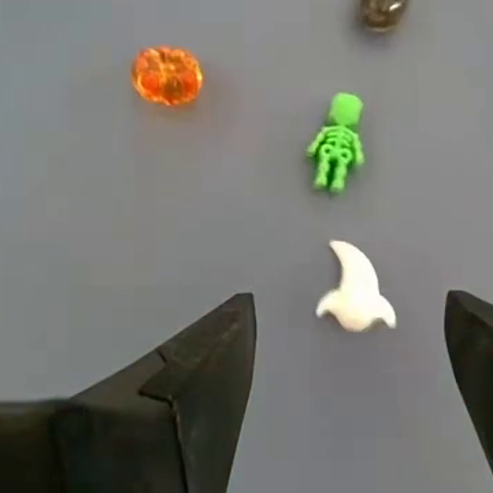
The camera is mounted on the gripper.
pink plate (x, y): Can't see any pink plate
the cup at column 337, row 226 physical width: Not in this picture
the orange pumpkin at column 169, row 76 grip opening: 2.3 centimetres
